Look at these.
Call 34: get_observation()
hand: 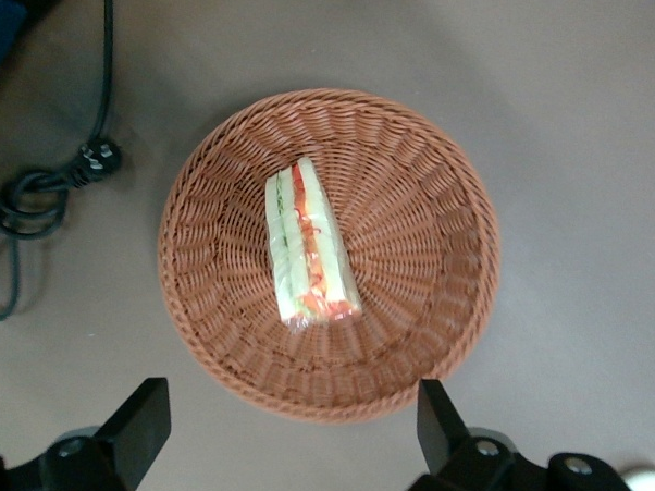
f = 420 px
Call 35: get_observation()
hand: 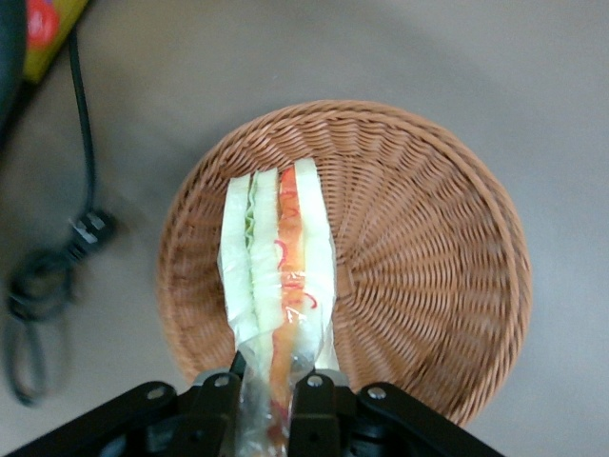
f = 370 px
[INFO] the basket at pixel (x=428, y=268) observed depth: 0.314 m
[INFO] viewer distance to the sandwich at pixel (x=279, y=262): 0.146 m
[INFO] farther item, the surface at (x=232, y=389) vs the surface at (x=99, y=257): the surface at (x=99, y=257)
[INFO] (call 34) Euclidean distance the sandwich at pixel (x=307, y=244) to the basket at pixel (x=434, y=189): 0.138 m
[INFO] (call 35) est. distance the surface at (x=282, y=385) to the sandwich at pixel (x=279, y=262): 0.046 m
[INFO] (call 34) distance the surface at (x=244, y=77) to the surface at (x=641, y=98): 0.364 m
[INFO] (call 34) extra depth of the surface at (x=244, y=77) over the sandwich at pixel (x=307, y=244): 0.082 m
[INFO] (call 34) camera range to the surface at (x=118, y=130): 0.405 m
